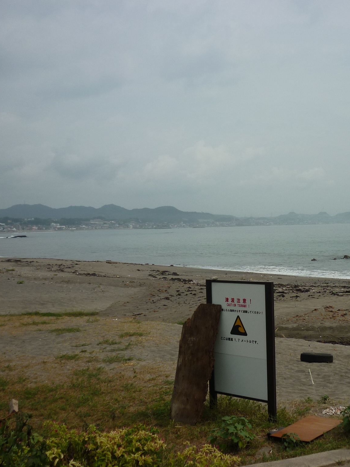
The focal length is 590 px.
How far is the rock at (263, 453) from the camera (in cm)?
639.9
